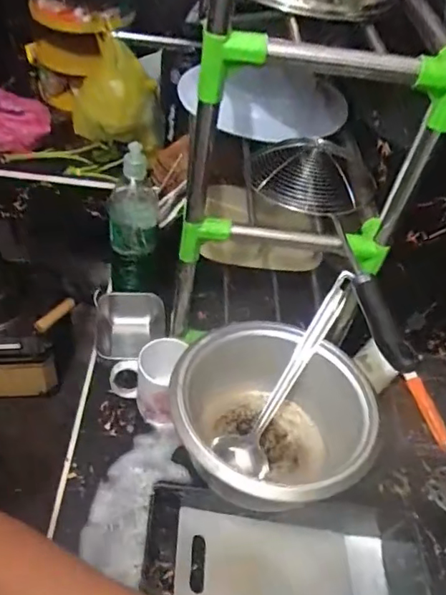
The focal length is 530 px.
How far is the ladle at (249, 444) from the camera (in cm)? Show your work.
Opposite edges: (354, 274), (216, 455)
Actual size ≈ 30.8 cm
Apparent size = sqrt((354 - 216)^2 + (455 - 274)^2) = 228 px
Depth = focal length * actual size / apparent size = 530 * 30.8 / 228 = 71.6 cm
